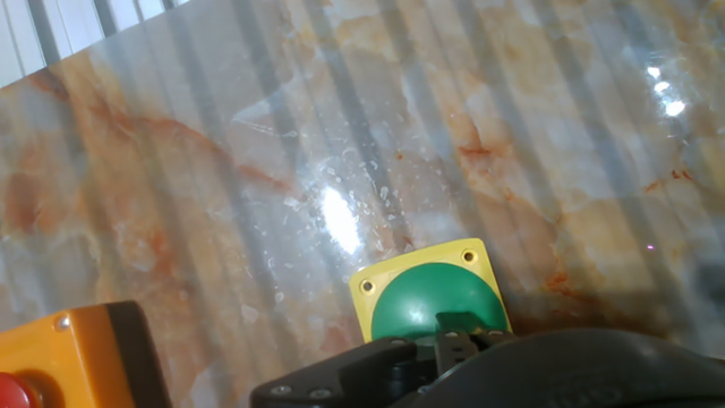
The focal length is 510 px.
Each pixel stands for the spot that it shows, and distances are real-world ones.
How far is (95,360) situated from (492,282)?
20.8 centimetres

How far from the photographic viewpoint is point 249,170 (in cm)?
33.2

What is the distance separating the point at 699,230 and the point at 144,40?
0.37 metres

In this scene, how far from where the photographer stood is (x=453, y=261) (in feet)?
0.82

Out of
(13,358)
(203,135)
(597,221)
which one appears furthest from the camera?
(203,135)

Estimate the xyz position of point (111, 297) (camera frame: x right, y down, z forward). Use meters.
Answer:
(-0.166, 0.059, 0.331)

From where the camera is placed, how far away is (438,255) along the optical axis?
0.823 feet

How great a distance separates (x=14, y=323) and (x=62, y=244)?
6.0cm

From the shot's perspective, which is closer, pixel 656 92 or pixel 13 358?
pixel 13 358

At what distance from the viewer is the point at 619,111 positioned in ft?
1.04

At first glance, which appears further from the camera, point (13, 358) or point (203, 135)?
point (203, 135)

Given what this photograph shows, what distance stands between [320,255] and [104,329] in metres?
0.13

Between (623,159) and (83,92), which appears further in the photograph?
(83,92)

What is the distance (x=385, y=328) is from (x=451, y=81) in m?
0.17

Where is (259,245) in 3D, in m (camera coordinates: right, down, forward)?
(-0.070, 0.025, 0.327)

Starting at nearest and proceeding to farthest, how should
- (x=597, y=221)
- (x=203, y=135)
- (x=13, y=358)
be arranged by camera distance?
(x=13, y=358), (x=597, y=221), (x=203, y=135)

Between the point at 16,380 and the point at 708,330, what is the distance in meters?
0.37

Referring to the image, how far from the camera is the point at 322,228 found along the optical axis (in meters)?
0.33

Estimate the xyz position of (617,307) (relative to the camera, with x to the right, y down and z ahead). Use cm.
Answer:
(14.8, 6.0, 30.6)

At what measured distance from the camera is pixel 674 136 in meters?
0.31

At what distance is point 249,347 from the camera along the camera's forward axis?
0.32 m

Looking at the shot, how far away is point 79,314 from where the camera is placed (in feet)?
0.89

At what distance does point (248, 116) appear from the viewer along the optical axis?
336 mm
